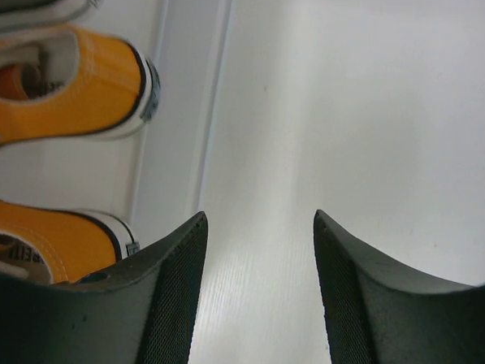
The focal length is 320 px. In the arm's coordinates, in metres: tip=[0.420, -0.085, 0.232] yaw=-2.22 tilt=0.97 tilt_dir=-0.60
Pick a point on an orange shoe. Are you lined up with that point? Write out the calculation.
Orange shoe: pixel (91, 74)
Spot straight below the gripper: (273, 210)
Offset right in the image ≈ -0.084 m
Offset up in the image ≈ 0.071 m
Image right, in the arm's axes = (cos(yaw), sin(yaw)) = (cos(-2.22), sin(-2.22)) = (-0.605, -0.797)
Image up, in the arm's axes = (-sin(yaw), cos(yaw)) = (0.797, -0.605)
Move = offset right · image right + offset up · image up = -0.084 · (-0.605, -0.797) + 0.071 · (0.797, -0.605) = (0.107, 0.024) m
New position = tip + move = (0.420, -0.085) + (0.107, 0.024) = (0.527, -0.061) m
Distance to move = √(0.107² + 0.024²) = 0.110 m
Lined up (within 0.02 m)? 0.110 ≥ 0.02, so no
